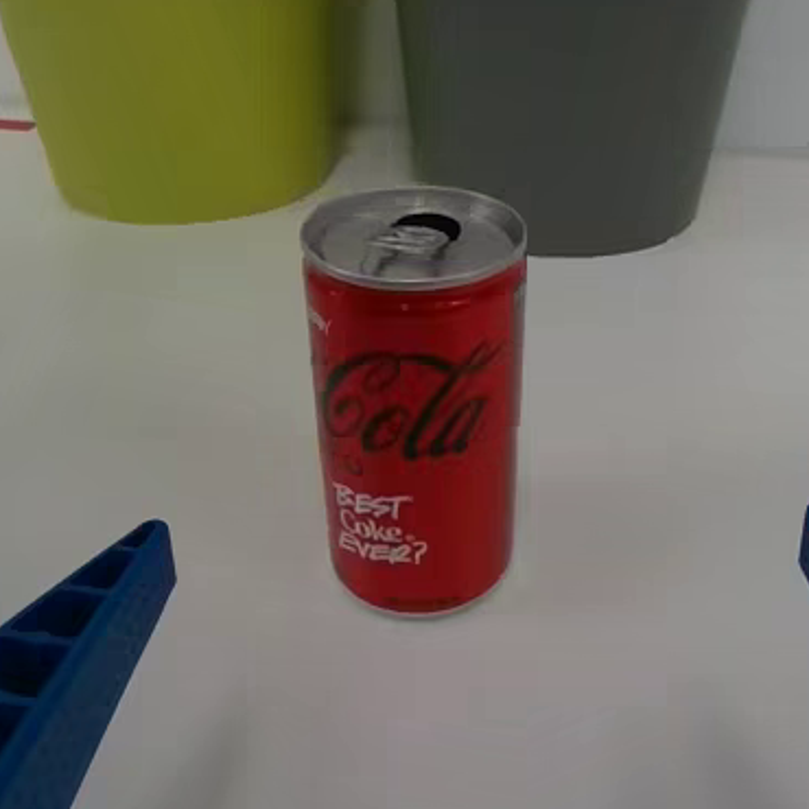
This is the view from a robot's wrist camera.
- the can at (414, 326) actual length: 110 millimetres
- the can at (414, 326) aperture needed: 48 millimetres
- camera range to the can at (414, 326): 180 millimetres
